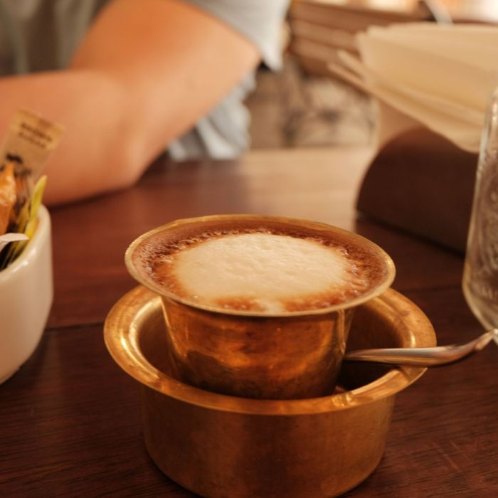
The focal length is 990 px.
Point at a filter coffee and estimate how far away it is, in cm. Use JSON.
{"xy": [263, 269], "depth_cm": 29.5}
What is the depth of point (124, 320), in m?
0.319
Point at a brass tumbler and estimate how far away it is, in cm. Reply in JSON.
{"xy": [249, 332], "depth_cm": 27.8}
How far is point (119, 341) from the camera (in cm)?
30.6
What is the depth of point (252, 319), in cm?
27.4
